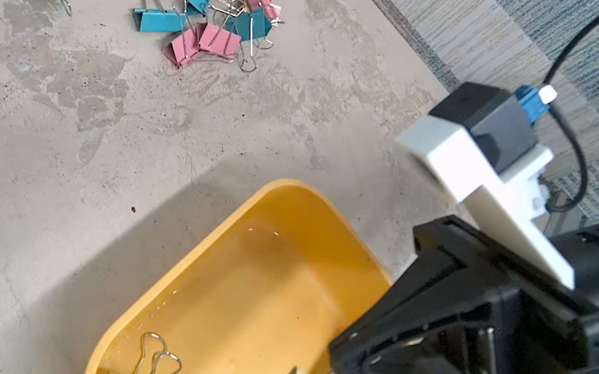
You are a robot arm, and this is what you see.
Input: Give me the depth of the surface at (x=583, y=297). (in centimetres)
Output: The surface at (x=583, y=297) sits about 23.4 centimeters away.
Input: Give me the depth of the surface at (x=522, y=130). (in centimetres)
Output: The surface at (x=522, y=130) sits about 22.6 centimeters away.
Input: Give me the depth of the surface at (x=98, y=193). (in centimetres)
Output: The surface at (x=98, y=193) sits about 33.0 centimeters away.
Input: Give me the depth of the surface at (x=121, y=255). (in centimetres)
Output: The surface at (x=121, y=255) sits about 32.5 centimeters away.
Input: Give me the depth of the surface at (x=152, y=21). (in centimetres)
Output: The surface at (x=152, y=21) sits about 41.1 centimeters away.
Input: Give me the depth of the surface at (x=214, y=52). (in centimetres)
Output: The surface at (x=214, y=52) sits about 44.8 centimeters away.
Input: Give me the depth of the surface at (x=482, y=107). (in centimetres)
Output: The surface at (x=482, y=107) sits about 22.3 centimeters away.
Input: Next, the distance between the surface at (x=121, y=255) and the surface at (x=214, y=52). (in centimetres)
Output: approx 22.5 centimeters
